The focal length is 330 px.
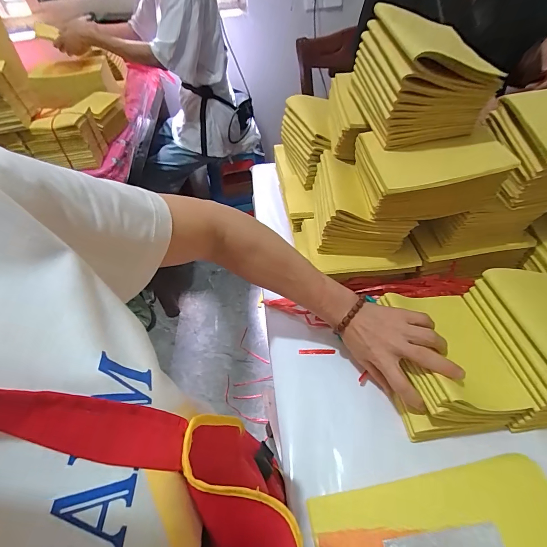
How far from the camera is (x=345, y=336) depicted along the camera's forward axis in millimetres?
404

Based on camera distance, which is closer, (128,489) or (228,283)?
(128,489)

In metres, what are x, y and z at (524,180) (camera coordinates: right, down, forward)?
(0.309, -0.114, 0.405)

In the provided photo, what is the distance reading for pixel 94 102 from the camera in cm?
112.2

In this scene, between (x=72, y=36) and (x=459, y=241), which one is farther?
(x=72, y=36)

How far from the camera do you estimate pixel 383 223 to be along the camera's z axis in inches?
17.63

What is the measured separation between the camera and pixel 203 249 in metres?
0.345

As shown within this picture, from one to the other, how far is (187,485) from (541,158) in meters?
0.489

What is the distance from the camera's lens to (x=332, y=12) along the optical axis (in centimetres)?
163.9

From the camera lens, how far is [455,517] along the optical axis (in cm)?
30.1

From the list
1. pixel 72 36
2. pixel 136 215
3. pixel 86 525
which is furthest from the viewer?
pixel 72 36

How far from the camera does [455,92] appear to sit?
370 mm

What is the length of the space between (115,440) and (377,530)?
284mm

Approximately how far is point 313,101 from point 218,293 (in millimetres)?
1224

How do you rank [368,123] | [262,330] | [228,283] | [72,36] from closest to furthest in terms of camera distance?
1. [368,123]
2. [72,36]
3. [262,330]
4. [228,283]

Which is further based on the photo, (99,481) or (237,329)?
(237,329)

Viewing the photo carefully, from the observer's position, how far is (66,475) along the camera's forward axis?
130 millimetres

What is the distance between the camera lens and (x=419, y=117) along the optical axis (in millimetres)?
394

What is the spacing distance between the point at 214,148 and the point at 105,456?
59.01 inches

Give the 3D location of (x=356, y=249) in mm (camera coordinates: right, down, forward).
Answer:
(124, -36, 491)

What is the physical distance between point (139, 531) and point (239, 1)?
7.031 ft

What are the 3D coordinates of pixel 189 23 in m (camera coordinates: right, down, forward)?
(-0.285, -0.850, 1.132)

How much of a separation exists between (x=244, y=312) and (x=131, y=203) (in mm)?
1403
